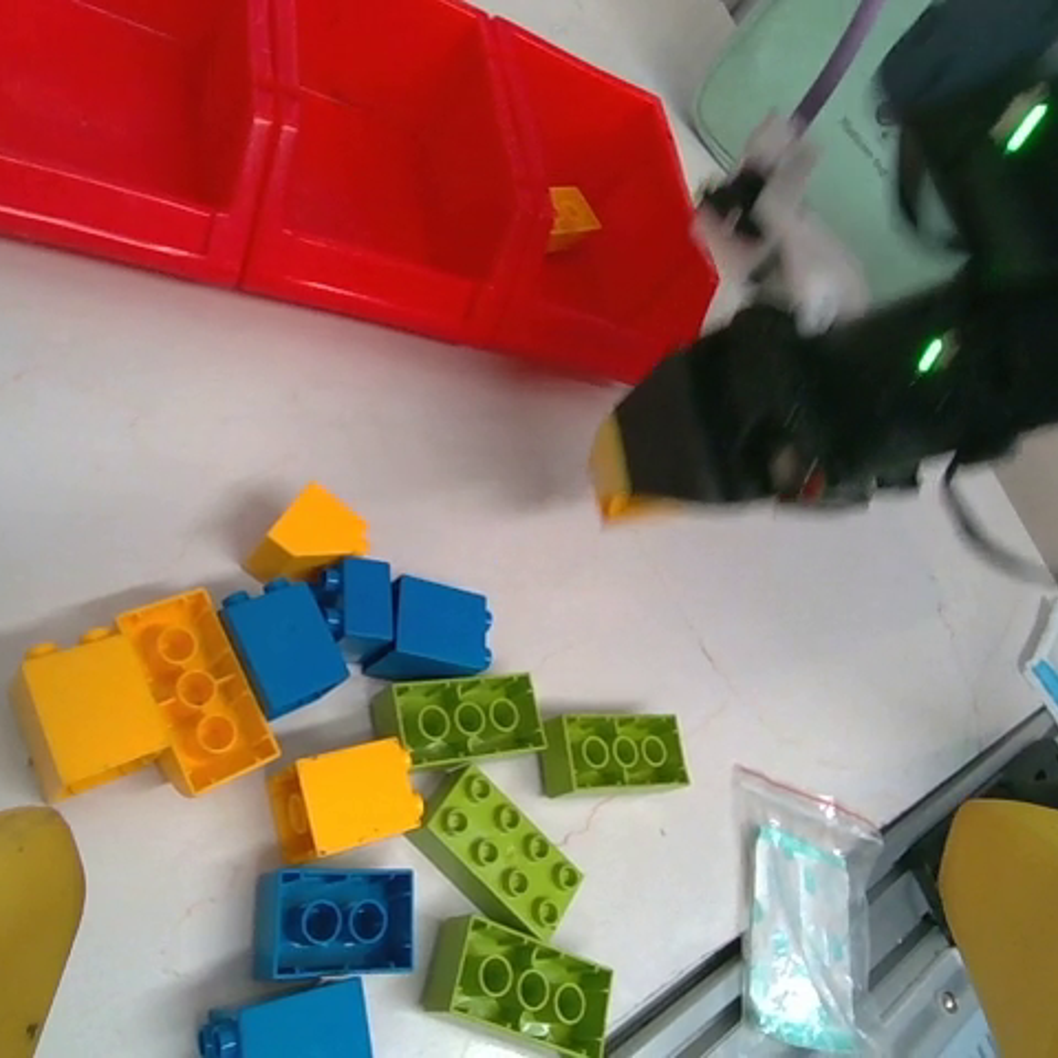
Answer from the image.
Would a 3 inches slot accommodate the lime green lego at (598,754) widthwise? Yes
Range to the blue brick at (325,924) (inches)? No need to be exact. Digits only. 11
Which has more distance from the camera: the lime green lego at (598,754) or the green brick at (497,979)? lime green lego
